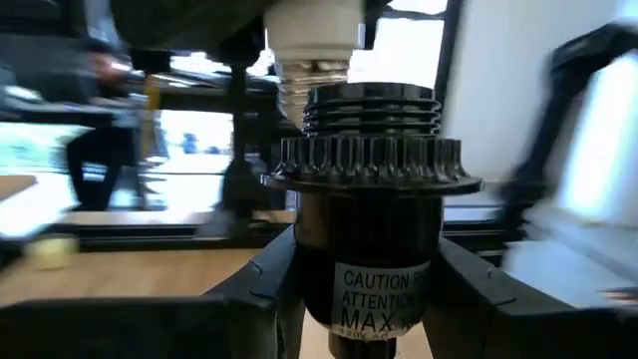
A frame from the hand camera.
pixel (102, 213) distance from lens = 702 mm
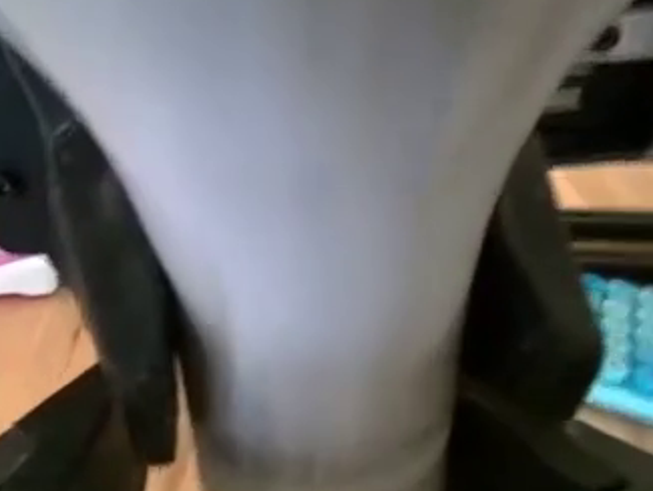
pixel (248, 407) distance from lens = 70 mm
